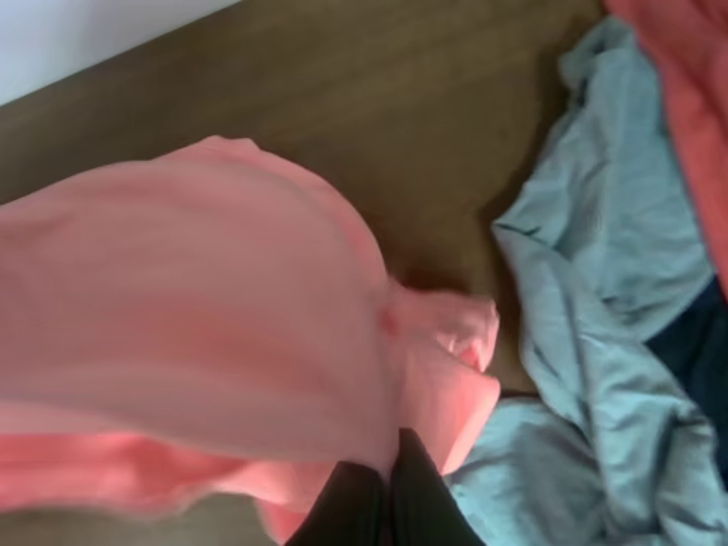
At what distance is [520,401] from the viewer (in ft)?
1.11

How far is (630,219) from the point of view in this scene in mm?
326

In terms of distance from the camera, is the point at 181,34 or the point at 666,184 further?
the point at 181,34

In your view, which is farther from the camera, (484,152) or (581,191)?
(484,152)

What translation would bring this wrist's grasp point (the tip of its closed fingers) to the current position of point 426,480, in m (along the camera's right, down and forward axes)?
(0.005, -0.005, -0.025)

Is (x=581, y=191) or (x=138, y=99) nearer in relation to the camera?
(x=581, y=191)

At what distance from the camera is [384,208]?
390 millimetres

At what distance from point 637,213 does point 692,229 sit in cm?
3.5

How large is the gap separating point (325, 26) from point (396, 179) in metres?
0.15

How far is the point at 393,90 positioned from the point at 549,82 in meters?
0.12

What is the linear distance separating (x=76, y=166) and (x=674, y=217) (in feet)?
1.72

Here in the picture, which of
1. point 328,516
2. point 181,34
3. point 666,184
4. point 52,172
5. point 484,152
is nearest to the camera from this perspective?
point 328,516

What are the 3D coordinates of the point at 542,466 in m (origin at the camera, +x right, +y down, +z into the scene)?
(0.119, 0.129, 0.323)

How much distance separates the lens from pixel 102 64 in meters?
0.50

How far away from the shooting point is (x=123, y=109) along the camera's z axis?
483 mm

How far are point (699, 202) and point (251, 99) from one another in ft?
1.18

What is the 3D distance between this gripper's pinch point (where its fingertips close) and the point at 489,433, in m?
0.27

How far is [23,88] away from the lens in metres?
0.52

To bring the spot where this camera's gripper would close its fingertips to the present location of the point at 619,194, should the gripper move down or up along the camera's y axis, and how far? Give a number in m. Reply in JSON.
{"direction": "up", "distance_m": 0.086}

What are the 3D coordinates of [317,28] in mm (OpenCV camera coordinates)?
(-40, -212, 426)

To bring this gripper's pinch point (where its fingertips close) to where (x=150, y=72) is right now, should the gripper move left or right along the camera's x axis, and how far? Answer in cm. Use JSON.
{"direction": "left", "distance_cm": 20.8}

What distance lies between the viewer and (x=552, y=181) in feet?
1.08

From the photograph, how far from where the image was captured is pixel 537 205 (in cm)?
33.2

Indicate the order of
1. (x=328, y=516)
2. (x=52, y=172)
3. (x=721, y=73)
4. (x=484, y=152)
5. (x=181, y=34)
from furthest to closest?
1. (x=52, y=172)
2. (x=181, y=34)
3. (x=484, y=152)
4. (x=721, y=73)
5. (x=328, y=516)

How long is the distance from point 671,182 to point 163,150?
0.42 m

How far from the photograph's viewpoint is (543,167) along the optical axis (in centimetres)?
33.5

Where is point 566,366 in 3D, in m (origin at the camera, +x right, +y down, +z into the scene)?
(0.123, 0.057, 0.294)
